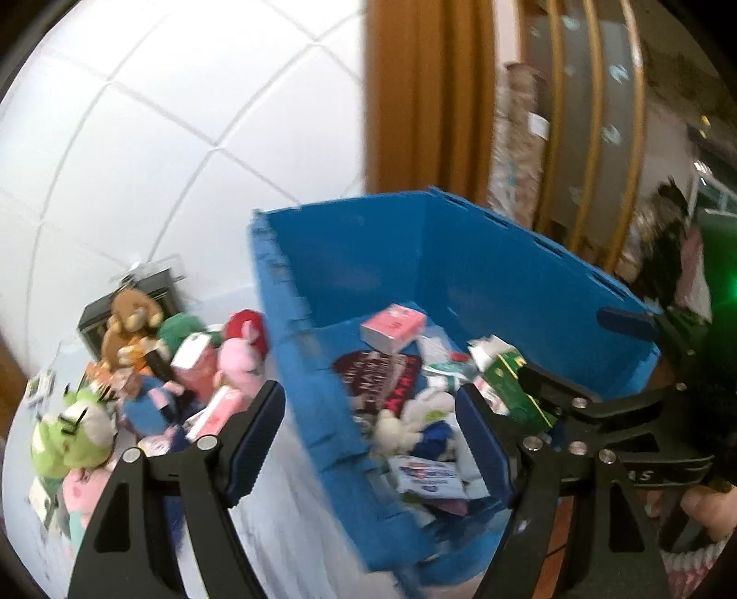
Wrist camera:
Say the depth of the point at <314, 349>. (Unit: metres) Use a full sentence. The camera is separated from the point at <314, 349> by 0.185 m.
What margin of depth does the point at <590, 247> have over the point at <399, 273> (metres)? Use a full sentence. Taking the point at <399, 273> as the reference, the point at <590, 247> is farther away by 1.509 m.
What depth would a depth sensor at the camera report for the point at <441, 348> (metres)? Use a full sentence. Looking through the camera, the point at <441, 348> is about 0.573 m away.
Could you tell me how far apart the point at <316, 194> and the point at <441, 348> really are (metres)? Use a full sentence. The actual distance between the point at <316, 194> and the point at <441, 348> is close to 0.574 m.
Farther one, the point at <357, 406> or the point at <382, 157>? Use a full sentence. Comparing the point at <357, 406> with the point at <382, 157>, the object at greater depth is the point at <382, 157>.
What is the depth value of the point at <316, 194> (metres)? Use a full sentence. The scene depth at the point at <316, 194> is 0.796 m.
